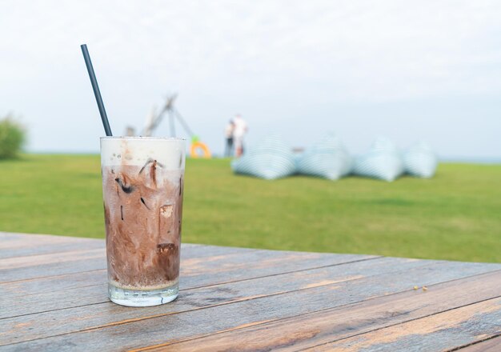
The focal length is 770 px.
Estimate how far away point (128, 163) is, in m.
0.65
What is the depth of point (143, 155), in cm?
64.5
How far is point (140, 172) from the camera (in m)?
0.65
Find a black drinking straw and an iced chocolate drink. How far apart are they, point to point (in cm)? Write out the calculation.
Black drinking straw: at (96, 90), depth ≈ 71.1 cm
Iced chocolate drink: at (142, 217), depth ≈ 64.8 cm
Difference in the image plane ≈ 12.5 cm
Depth difference = 71.1 − 64.8 = 6.3 cm
Straight-line distance = √(difference in the image plane² + depth difference²) = √(12.5² + 6.3²) = 14.0 cm
